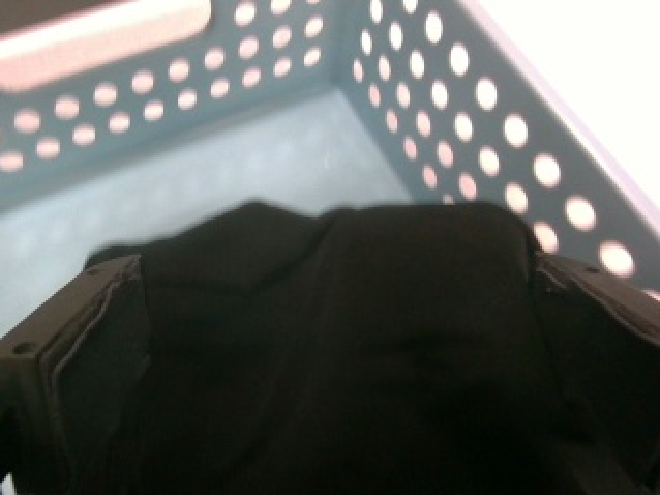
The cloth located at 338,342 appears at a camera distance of 6 inches.
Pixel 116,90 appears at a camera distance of 6 inches.
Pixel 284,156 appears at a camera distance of 8 inches.
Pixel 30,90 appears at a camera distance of 6 inches.
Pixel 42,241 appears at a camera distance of 7 inches.
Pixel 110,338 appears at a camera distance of 3 inches.
